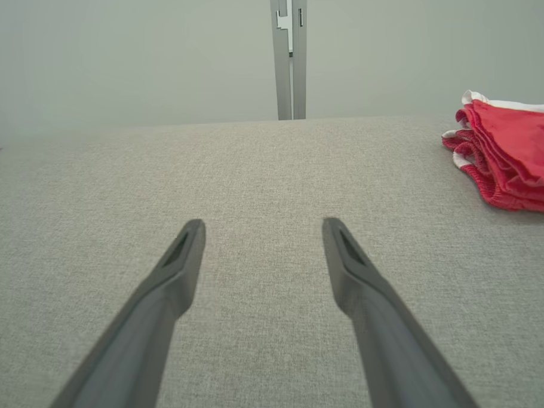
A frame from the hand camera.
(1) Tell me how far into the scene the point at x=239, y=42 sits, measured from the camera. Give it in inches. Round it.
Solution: It's about 27 in away.
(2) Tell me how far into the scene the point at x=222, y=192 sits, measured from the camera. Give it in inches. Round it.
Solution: It's about 12 in away.
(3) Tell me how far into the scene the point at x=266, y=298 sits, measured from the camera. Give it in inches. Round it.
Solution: It's about 8 in away.
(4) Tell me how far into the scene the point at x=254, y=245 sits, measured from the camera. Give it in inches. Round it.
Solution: It's about 10 in away.
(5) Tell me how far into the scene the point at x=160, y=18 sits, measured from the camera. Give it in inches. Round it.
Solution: It's about 27 in away.
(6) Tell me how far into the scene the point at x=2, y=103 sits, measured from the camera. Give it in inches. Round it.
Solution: It's about 32 in away.
